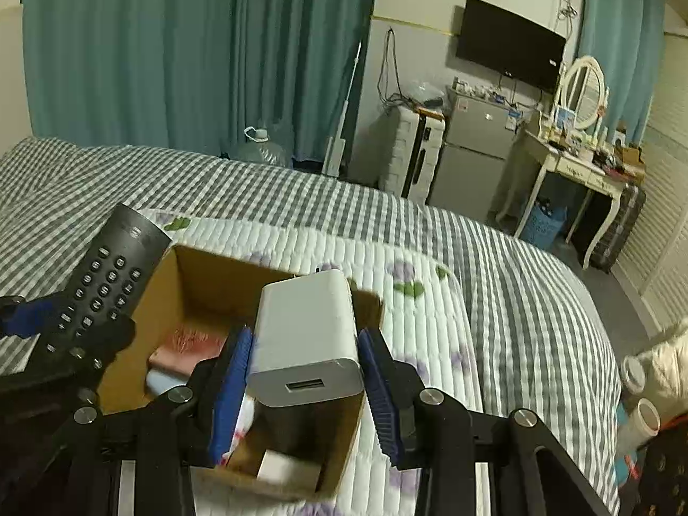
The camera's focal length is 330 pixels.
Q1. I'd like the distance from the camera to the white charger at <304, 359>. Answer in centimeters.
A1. The camera sees the white charger at <304, 359> at a depth of 10.1 cm.

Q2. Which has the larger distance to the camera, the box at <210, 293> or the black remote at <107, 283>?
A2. Between the box at <210, 293> and the black remote at <107, 283>, the one lying at greater depth is the box.

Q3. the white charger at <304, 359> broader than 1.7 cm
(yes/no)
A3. yes

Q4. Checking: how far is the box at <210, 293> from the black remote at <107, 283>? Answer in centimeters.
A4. The distance from the box at <210, 293> to the black remote at <107, 283> is 21.2 cm.

